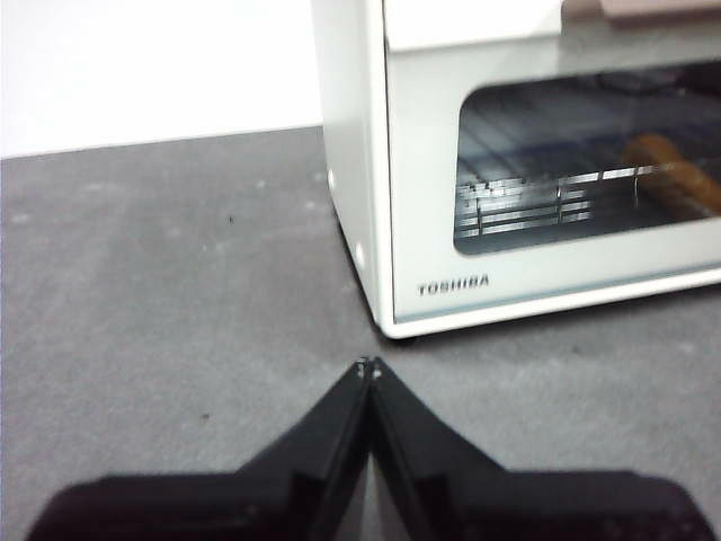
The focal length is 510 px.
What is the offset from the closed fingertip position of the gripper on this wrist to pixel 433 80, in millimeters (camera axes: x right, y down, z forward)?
(26, -111, 95)

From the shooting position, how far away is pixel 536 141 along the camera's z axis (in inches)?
9.60

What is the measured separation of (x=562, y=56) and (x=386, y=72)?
7.6 cm

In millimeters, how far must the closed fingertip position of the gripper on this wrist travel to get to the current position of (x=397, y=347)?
194

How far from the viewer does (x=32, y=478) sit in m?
0.248

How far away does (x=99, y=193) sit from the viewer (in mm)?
543

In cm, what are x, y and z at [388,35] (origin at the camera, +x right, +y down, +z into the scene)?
(0.8, -9.3, 20.2)

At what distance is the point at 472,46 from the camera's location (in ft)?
0.700

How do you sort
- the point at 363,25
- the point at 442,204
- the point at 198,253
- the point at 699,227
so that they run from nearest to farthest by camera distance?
the point at 363,25 → the point at 442,204 → the point at 699,227 → the point at 198,253

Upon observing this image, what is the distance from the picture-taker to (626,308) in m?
0.338

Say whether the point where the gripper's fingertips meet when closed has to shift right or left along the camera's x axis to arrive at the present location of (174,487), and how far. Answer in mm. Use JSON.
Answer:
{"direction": "left", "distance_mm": 22}

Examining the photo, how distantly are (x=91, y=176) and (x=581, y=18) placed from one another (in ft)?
1.803

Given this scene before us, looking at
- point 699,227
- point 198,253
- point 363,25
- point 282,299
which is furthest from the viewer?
point 198,253

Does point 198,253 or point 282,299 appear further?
point 198,253

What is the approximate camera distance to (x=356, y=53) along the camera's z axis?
232 millimetres

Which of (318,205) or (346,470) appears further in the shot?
(318,205)

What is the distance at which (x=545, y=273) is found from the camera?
0.286 meters

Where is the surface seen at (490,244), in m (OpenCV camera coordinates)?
(0.064, -0.014, 0.270)

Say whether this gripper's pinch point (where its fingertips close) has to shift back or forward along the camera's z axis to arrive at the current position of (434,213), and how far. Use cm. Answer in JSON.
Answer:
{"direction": "forward", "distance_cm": 13.1}

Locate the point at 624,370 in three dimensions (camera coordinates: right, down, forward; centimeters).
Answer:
(14.5, 5.6, 29.1)

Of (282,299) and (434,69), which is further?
(282,299)

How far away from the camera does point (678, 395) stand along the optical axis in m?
0.273

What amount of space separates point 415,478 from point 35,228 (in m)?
0.518

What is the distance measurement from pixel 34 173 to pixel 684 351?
0.674 metres

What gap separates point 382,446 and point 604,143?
0.695ft

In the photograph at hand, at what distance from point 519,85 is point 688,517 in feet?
0.679

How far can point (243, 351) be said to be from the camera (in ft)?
1.047
